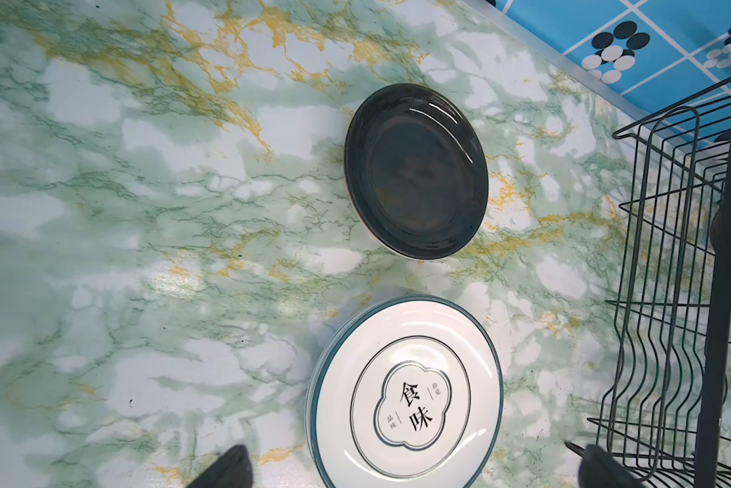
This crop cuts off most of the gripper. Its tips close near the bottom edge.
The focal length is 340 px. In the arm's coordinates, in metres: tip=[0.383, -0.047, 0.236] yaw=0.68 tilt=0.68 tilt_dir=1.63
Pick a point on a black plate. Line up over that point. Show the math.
Black plate: pixel (417, 176)
Where the gripper would land: (301, 350)
Gap right in the image ~ 0.101 m
Gap up in the image ~ 0.152 m
Image right, in the arm's axes = (cos(yaw), sin(yaw)) = (cos(0.68), sin(0.68)) = (0.778, 0.629)
Image up, in the arm's axes = (-sin(yaw), cos(yaw)) = (-0.629, 0.778)
Move = gap right * image right + gap up * image up = 0.101 * (0.778, 0.629) + 0.152 * (-0.629, 0.778) = (-0.017, 0.182) m
Target = tip + move = (0.383, -0.047) + (-0.017, 0.182) = (0.366, 0.135) m
Distance to move = sqrt((-0.017)**2 + 0.182**2) = 0.183 m
Lined up already (within 0.02 m)? 0.183 >= 0.02, so no
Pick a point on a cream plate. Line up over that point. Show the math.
Cream plate: pixel (404, 407)
Where the gripper would land: (301, 350)
Gap right in the image ~ 0.087 m
Gap up in the image ~ -0.048 m
Image right, in the arm's axes = (cos(yaw), sin(yaw)) = (cos(0.68), sin(0.68)) = (0.778, 0.629)
Image up, in the arm's axes = (-sin(yaw), cos(yaw)) = (-0.629, 0.778)
Move = gap right * image right + gap up * image up = 0.087 * (0.778, 0.629) + (-0.048) * (-0.629, 0.778) = (0.098, 0.017) m
Target = tip + move = (0.383, -0.047) + (0.098, 0.017) = (0.481, -0.030) m
Distance to move = sqrt(0.098**2 + 0.017**2) = 0.099 m
Lined up already (within 0.02 m)? 0.099 >= 0.02, so no
